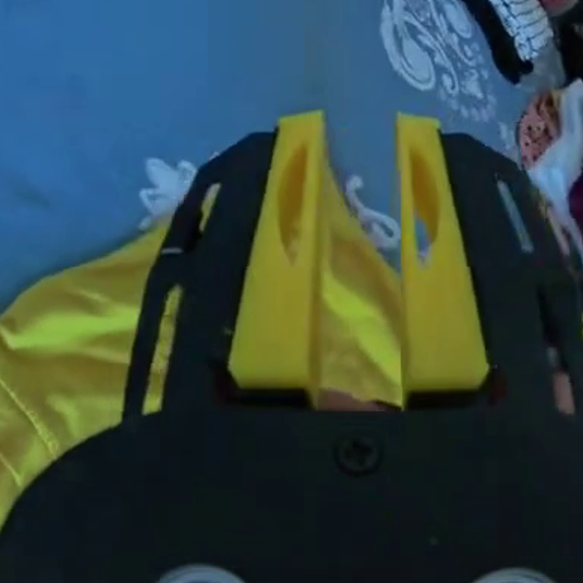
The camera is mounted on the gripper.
What's the depth to the point at x=484, y=464? Use m. Return JSON. Answer: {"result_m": 0.055}
How far away from the viewer does the point at x=255, y=392 sit? Use m. Return JSON. Answer: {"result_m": 0.074}
Could you tell me how far apart the point at x=327, y=65 and the point at x=2, y=196 really are? Use m. Return JSON. Answer: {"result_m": 0.335}
Is the distance from the camera to the point at x=2, y=196 smaller than the distance from the camera to the point at x=478, y=124? Return JSON. Answer: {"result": true}
what is distance of the point at x=157, y=210 to the camera
Use m. Return JSON. Answer: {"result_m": 0.299}
